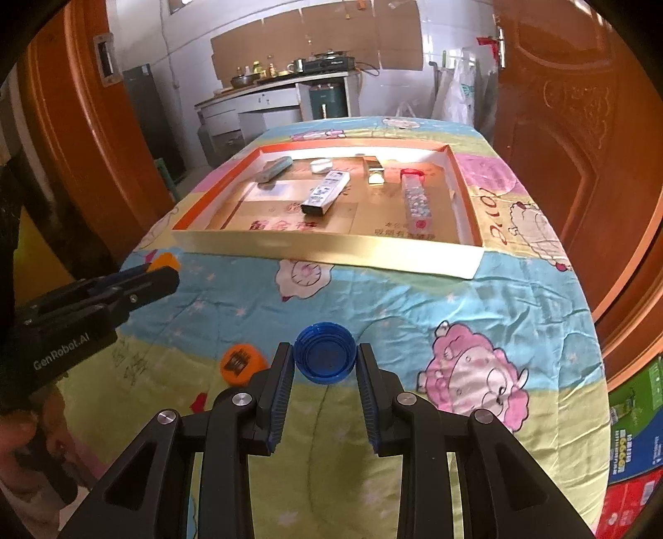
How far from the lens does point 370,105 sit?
1.645 m

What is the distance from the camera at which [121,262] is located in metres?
0.283

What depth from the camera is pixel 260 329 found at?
0.181 metres

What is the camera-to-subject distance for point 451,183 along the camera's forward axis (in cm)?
26.5

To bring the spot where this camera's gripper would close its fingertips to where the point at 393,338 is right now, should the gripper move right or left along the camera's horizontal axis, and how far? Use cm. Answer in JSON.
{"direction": "right", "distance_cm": 4.2}

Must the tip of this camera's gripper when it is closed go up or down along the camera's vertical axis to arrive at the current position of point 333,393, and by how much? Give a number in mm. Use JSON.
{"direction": "down", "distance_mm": 28}

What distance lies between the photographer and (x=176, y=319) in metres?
0.199

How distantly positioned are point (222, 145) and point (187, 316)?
6.946ft

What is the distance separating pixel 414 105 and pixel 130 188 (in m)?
2.030

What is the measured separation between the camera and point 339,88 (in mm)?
1344

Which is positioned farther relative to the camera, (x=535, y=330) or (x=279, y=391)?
(x=535, y=330)

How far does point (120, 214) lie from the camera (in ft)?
0.881

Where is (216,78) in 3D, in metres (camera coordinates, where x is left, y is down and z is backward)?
(1.045, -1.939, -1.656)

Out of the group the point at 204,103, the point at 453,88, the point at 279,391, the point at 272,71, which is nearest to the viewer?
the point at 279,391

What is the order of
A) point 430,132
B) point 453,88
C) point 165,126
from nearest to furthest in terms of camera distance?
point 430,132
point 453,88
point 165,126

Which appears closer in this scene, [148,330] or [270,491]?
[270,491]

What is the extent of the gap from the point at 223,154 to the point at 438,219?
85.40 inches

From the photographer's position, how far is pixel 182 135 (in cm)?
214.5

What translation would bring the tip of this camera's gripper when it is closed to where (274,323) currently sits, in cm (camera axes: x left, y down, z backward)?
(3.9, -0.8, -5.4)

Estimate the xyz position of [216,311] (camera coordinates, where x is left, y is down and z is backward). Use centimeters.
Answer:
(9.3, 2.3, -19.9)

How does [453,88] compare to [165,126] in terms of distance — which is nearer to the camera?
[453,88]

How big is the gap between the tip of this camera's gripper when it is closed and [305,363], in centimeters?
1.6

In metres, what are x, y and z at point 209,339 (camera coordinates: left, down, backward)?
(0.092, 0.043, -0.181)

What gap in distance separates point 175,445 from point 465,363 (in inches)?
6.19

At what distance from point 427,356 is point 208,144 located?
2453 millimetres

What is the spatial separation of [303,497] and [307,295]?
0.463 feet

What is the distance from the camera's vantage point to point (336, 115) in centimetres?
150.0
